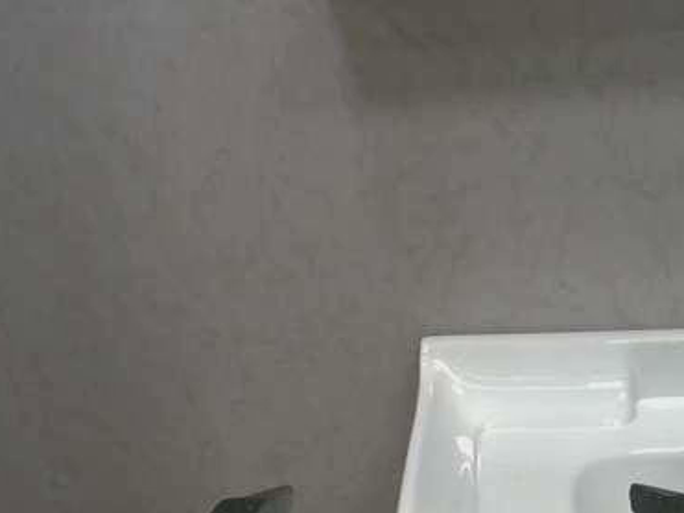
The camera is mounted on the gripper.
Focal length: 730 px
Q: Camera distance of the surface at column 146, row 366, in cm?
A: The surface at column 146, row 366 sits about 83.7 cm away.
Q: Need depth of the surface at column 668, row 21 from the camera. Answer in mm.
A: It's 650 mm away.
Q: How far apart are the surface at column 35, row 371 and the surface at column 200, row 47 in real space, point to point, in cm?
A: Approximately 41.7 cm.
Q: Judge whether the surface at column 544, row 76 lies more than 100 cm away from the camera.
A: No
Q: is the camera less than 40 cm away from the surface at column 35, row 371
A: No
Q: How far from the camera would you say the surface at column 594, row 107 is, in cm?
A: Somewhere near 68.0 cm.
